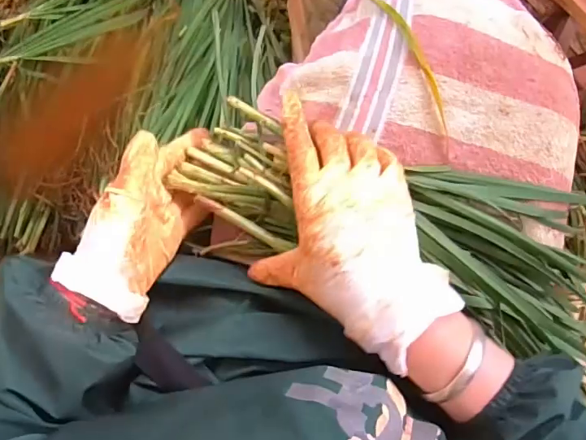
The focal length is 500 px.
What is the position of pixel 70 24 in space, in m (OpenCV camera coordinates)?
(-0.311, -0.293, 0.636)

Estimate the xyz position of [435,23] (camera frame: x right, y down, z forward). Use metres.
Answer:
(0.116, -0.153, 0.361)

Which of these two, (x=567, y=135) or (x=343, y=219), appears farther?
(x=567, y=135)

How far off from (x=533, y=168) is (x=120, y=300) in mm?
333

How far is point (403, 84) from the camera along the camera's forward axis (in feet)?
1.209

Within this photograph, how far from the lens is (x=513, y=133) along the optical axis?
378mm

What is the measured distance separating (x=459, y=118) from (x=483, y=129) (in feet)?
0.075

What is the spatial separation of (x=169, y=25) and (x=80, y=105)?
175 mm

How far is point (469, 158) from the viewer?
14.95 inches

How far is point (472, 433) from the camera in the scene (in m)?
0.287

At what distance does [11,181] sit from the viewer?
0.686 meters

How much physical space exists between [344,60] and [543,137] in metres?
0.177

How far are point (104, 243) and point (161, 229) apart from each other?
6.0cm

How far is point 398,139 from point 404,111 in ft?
0.072

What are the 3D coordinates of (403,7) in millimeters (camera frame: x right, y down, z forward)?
(95, -172, 377)

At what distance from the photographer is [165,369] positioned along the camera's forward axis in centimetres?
33.3

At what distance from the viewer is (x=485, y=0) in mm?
376

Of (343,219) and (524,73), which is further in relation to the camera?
(524,73)

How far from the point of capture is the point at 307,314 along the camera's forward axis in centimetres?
35.3

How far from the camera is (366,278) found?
0.961 feet
